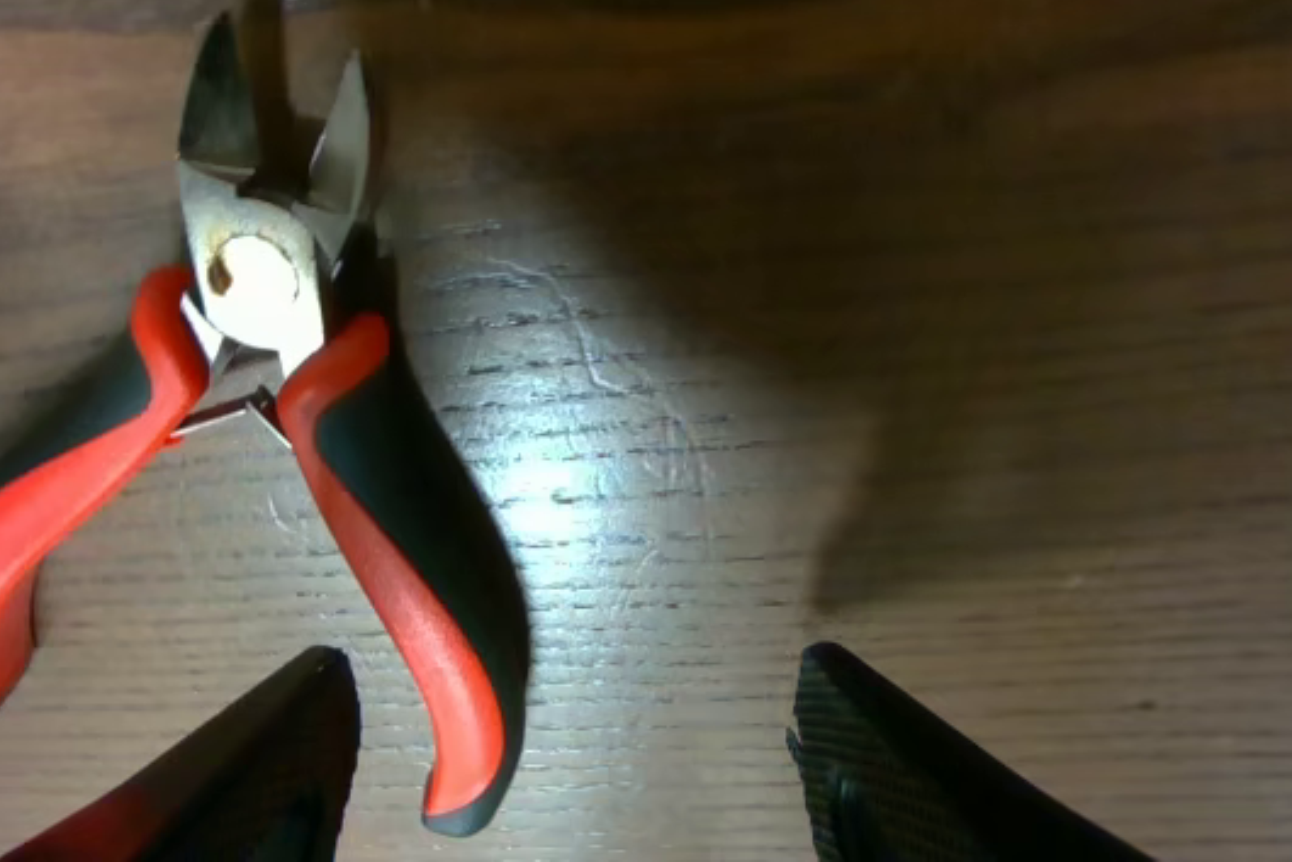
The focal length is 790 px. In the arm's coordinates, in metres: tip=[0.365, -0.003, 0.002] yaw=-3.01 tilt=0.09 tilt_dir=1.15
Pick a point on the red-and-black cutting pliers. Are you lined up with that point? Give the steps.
Red-and-black cutting pliers: pixel (290, 264)
Spot straight below the gripper: (567, 619)
Offset right in the picture ~ -0.025 m
Offset up in the picture ~ 0.053 m
Picture right, in the arm's axes = (cos(yaw), sin(yaw)) = (cos(-3.01), sin(-3.01)) = (-0.991, -0.131)
Picture up, in the arm's axes = (-sin(yaw), cos(yaw)) = (0.131, -0.991)
Move = offset right * picture right + offset up * picture up = -0.025 * (-0.991, -0.131) + 0.053 * (0.131, -0.991) = (0.032, -0.049) m
Target = tip + move = (0.365, -0.003) + (0.032, -0.049) = (0.397, -0.052) m
Length of the move = sqrt(0.032**2 + (-0.049)**2) = 0.059 m
Lined up (within 0.02 m)? 0.059 >= 0.02, so no
